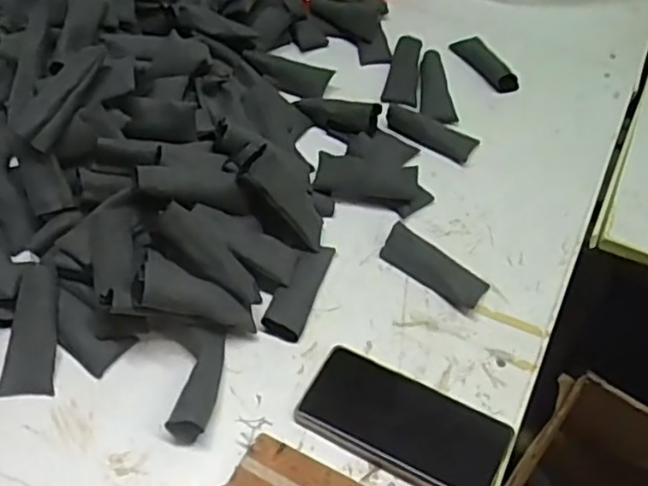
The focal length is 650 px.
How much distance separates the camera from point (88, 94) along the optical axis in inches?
22.77

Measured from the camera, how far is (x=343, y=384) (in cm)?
53.8

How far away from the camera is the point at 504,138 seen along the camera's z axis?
0.721m

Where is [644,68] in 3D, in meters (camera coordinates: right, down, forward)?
(0.405, -0.220, 0.809)

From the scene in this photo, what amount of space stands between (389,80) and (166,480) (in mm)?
511

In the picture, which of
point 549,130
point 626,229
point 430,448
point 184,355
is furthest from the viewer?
point 549,130

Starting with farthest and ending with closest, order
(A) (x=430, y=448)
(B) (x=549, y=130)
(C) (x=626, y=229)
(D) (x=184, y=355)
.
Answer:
1. (B) (x=549, y=130)
2. (C) (x=626, y=229)
3. (D) (x=184, y=355)
4. (A) (x=430, y=448)

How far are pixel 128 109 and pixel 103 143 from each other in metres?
0.050

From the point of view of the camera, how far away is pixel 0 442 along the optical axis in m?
0.512

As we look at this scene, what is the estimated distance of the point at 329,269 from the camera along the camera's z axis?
24.19 inches

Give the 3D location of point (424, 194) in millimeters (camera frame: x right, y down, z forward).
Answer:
(101, -49, 654)

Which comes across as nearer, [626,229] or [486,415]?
[486,415]

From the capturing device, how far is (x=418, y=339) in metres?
0.569

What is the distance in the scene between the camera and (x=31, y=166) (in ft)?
1.926

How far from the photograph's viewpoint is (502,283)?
604 mm

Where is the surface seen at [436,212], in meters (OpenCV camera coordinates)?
(0.114, -0.031, 0.657)

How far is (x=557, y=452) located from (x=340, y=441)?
22.22 inches

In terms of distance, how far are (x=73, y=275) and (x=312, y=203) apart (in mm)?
226

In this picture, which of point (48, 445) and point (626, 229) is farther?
point (626, 229)

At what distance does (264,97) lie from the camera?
2.246 feet

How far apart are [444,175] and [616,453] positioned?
483mm

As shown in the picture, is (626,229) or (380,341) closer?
(380,341)

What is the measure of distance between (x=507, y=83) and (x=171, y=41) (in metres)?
0.390
